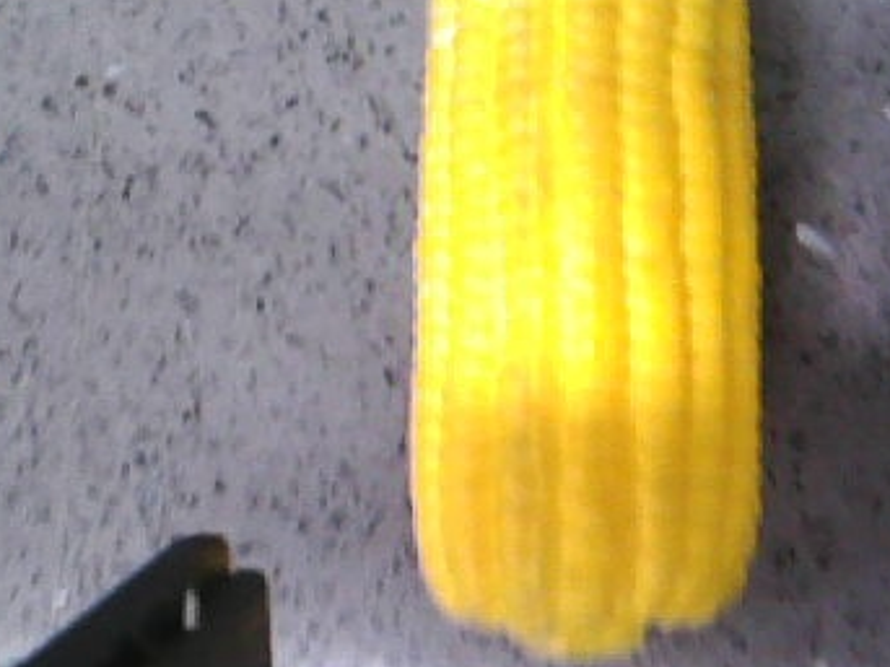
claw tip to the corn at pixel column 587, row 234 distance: 2.7 inches
